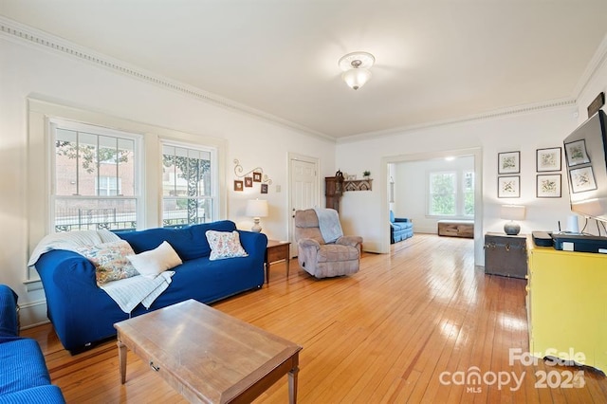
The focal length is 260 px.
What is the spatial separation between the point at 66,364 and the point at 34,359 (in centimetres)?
92

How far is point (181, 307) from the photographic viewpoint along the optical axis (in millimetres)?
1838

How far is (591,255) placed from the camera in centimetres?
181

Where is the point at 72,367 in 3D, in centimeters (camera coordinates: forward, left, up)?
(183, 162, -116)

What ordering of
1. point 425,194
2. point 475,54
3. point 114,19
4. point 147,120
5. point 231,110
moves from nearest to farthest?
1. point 114,19
2. point 475,54
3. point 147,120
4. point 231,110
5. point 425,194

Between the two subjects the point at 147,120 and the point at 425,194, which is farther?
the point at 425,194

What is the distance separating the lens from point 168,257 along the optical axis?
2.67 metres

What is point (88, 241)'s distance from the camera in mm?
2441

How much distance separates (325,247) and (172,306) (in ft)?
8.05

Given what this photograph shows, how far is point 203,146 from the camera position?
367cm

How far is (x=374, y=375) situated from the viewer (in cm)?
175

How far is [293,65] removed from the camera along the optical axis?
9.34 ft

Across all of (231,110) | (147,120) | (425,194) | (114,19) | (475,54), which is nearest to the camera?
(114,19)

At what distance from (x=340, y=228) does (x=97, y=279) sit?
3.39 metres

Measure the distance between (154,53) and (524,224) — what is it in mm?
5556

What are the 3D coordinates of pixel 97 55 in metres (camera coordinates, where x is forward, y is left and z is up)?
(2.65, 2.10, 1.49)

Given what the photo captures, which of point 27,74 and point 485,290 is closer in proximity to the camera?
point 27,74

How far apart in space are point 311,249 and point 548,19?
3.35m

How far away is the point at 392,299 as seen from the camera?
307 centimetres

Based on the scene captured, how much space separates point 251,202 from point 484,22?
10.7ft

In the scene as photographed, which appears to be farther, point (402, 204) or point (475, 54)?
point (402, 204)

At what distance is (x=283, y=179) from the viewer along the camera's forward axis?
491 cm

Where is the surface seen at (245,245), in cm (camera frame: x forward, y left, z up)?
(341, 76, -57)
